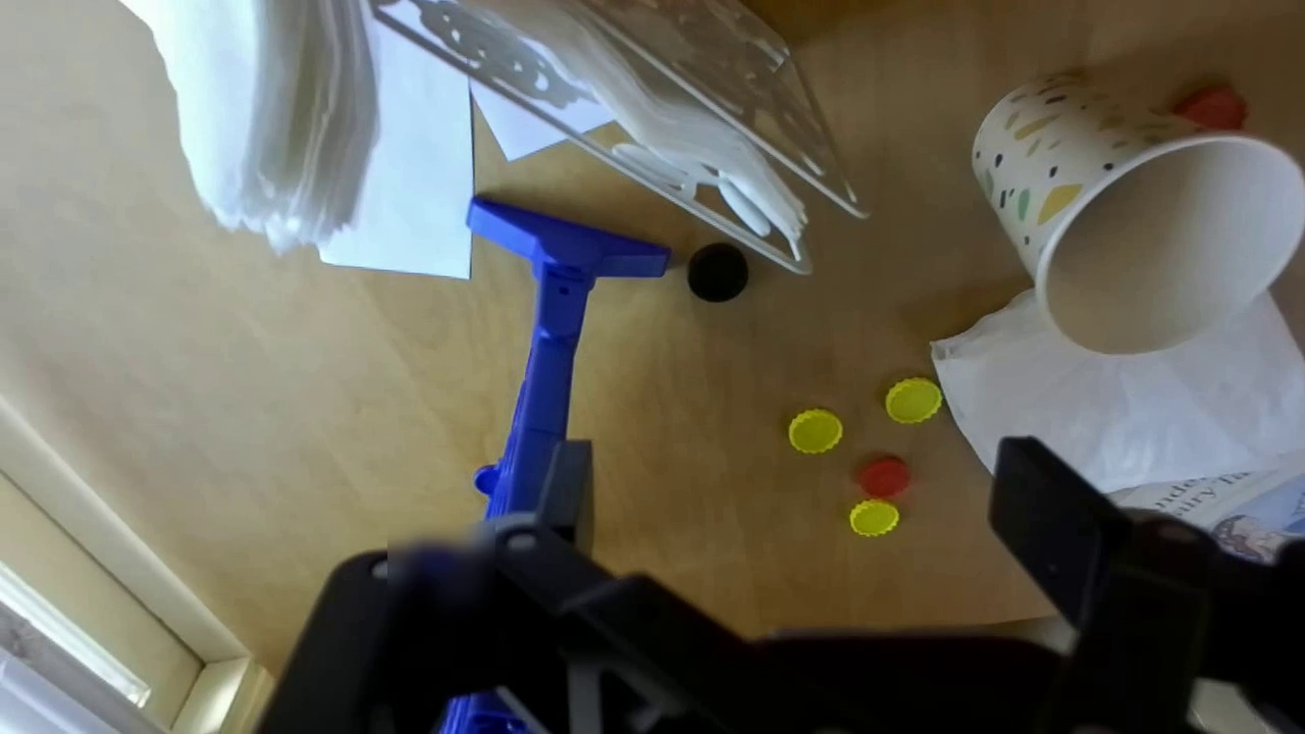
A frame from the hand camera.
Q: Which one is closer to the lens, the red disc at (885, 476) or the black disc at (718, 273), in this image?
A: The black disc
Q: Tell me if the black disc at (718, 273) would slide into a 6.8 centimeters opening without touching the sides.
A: Yes
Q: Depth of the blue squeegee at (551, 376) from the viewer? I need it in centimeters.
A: 29.6 centimeters
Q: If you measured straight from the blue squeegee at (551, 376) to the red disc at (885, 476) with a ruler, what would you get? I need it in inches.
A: 10.8 inches
